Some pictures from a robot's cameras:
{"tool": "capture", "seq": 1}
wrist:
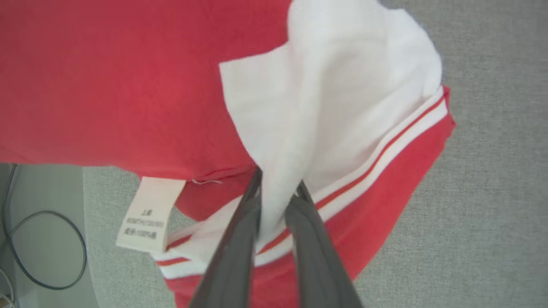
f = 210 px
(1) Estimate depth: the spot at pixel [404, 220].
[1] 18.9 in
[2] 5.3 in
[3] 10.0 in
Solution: [2] 5.3 in
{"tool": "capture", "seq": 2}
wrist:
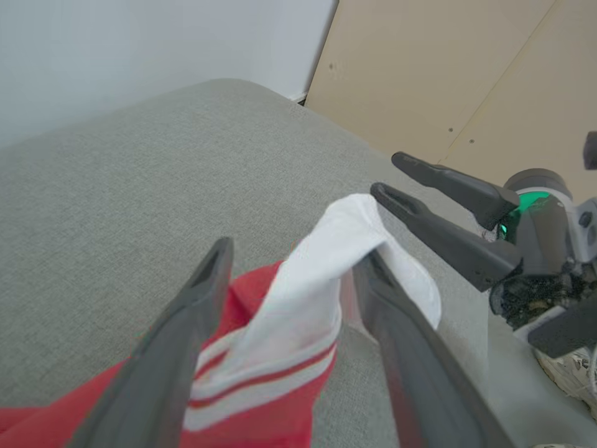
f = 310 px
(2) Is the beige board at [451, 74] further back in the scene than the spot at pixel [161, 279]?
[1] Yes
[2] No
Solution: [1] Yes
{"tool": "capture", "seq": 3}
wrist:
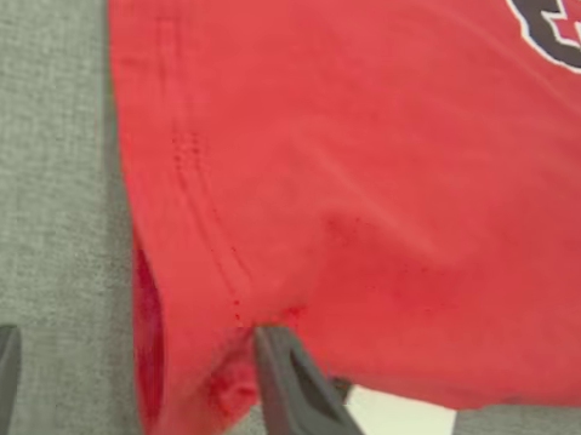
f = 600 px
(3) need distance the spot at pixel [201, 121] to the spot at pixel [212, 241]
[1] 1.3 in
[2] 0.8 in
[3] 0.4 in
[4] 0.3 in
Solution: [1] 1.3 in
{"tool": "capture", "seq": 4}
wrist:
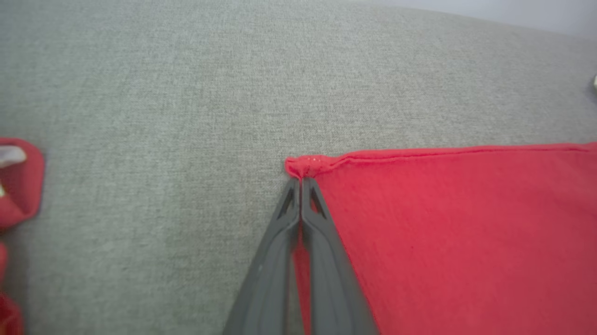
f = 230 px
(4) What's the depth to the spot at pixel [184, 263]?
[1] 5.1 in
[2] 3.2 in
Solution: [2] 3.2 in
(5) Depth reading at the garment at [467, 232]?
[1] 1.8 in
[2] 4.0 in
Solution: [2] 4.0 in
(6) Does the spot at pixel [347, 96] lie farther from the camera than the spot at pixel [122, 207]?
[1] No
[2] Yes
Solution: [2] Yes
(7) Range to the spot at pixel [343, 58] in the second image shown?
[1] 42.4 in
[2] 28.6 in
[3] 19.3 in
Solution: [1] 42.4 in
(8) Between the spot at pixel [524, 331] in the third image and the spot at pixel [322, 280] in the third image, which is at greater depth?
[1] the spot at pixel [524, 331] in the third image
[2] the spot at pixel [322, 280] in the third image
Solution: [1] the spot at pixel [524, 331] in the third image
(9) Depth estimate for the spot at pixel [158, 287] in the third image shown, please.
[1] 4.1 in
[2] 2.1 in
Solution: [1] 4.1 in
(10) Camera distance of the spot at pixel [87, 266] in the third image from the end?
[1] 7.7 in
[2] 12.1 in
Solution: [1] 7.7 in
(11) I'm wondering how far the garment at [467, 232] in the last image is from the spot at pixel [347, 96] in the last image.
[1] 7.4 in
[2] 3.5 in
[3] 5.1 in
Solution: [2] 3.5 in
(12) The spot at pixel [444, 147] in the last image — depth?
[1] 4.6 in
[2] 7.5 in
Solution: [1] 4.6 in
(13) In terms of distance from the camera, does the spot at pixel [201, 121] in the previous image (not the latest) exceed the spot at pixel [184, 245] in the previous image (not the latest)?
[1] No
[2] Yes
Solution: [2] Yes
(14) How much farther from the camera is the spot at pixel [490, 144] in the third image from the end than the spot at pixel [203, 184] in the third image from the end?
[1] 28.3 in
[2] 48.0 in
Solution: [1] 28.3 in
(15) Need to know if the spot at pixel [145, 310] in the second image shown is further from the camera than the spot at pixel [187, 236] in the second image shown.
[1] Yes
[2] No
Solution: [2] No
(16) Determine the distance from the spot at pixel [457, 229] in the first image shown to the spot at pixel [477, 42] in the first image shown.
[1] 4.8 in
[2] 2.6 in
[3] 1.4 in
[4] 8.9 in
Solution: [1] 4.8 in
